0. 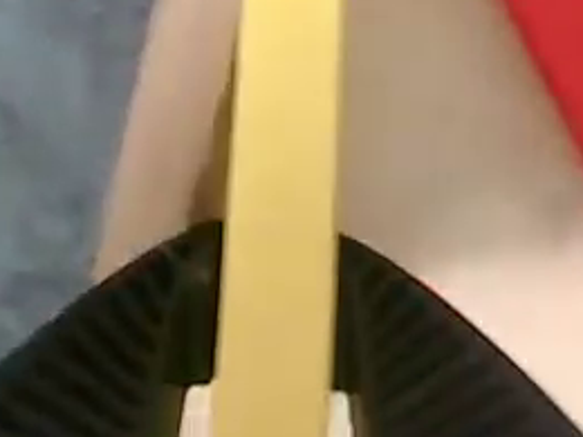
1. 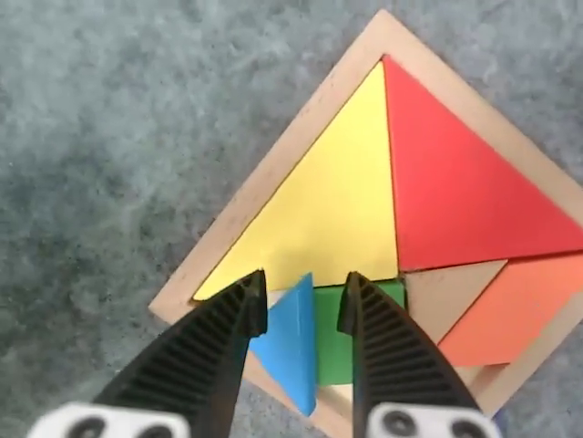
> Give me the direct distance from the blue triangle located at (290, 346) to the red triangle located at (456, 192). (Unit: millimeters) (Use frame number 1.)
72 mm.
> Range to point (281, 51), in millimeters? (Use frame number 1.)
137 mm.
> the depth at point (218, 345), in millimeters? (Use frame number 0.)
110 mm.
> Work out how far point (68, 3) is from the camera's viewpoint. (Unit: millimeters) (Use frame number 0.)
116 mm.
